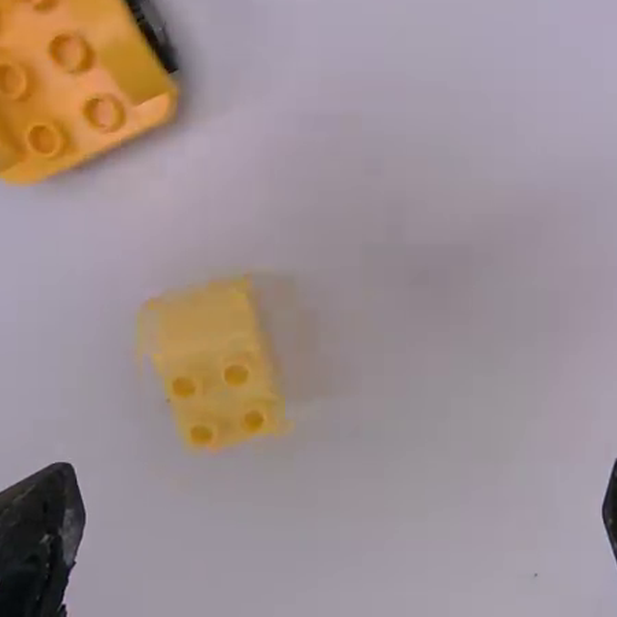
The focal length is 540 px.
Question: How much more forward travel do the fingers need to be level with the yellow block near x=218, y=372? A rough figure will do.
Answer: Roughly 0.06 metres

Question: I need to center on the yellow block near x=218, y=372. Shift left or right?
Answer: Left

